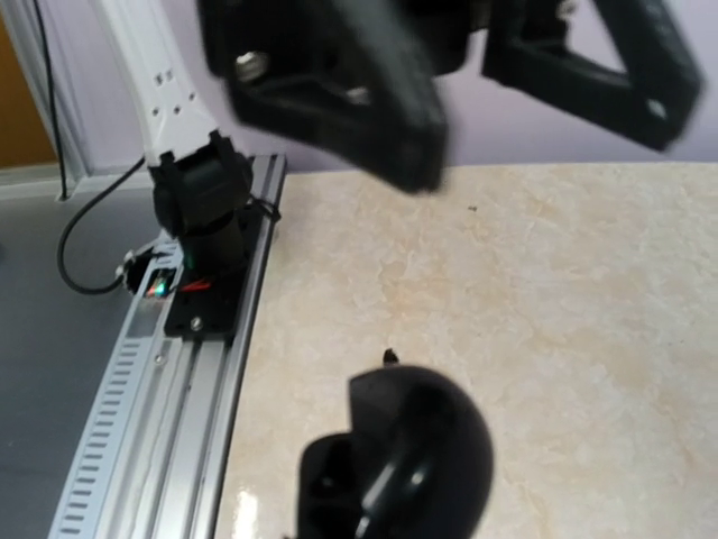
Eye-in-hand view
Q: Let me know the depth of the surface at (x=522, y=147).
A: ~0.736 meters
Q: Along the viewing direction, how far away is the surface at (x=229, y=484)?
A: ~0.416 meters
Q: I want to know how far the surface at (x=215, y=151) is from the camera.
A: ~0.490 meters
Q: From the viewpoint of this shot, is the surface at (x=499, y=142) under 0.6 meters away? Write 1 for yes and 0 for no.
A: 0
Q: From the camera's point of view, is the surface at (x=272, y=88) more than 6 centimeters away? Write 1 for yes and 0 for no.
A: 1
